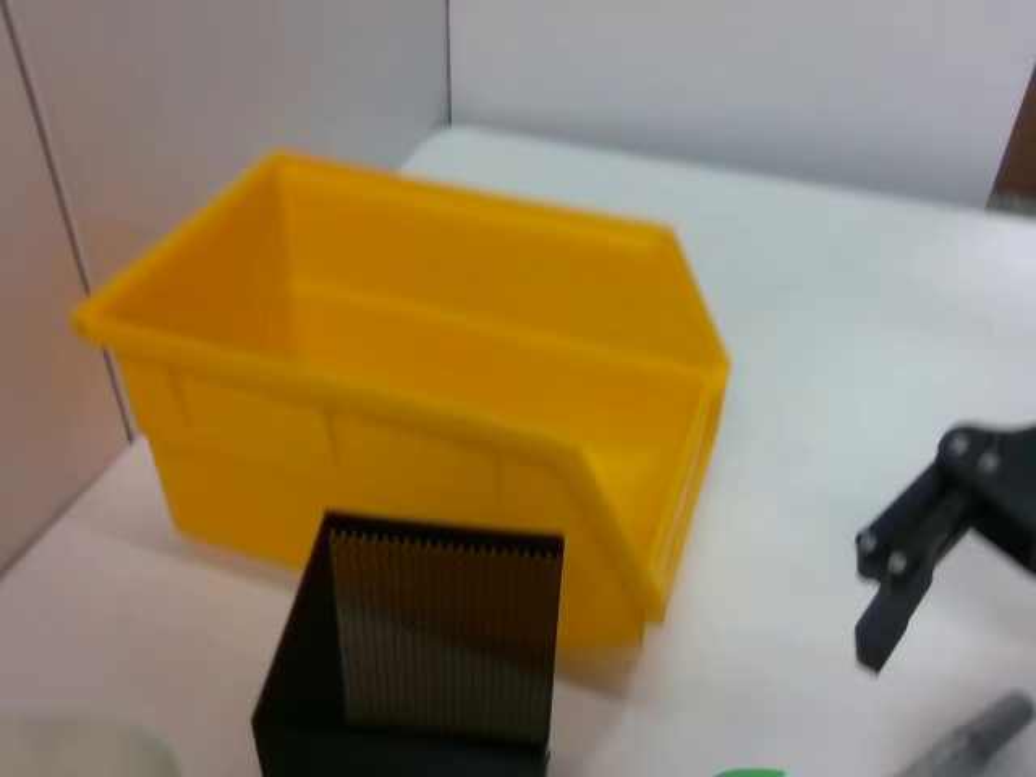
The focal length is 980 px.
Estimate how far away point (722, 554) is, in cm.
43.5
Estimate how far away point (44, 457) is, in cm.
43.0
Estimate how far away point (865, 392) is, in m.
0.525
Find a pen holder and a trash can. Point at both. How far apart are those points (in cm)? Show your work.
Pen holder: at (423, 649), depth ≈ 32.4 cm
Trash can: at (405, 371), depth ≈ 48.8 cm
Offset across the image ≈ 9.8 cm
Depth offset = 48.8 - 32.4 = 16.4 cm
Distance = √(offset across the image² + depth offset²) = √(9.8² + 16.4²) = 19.1 cm
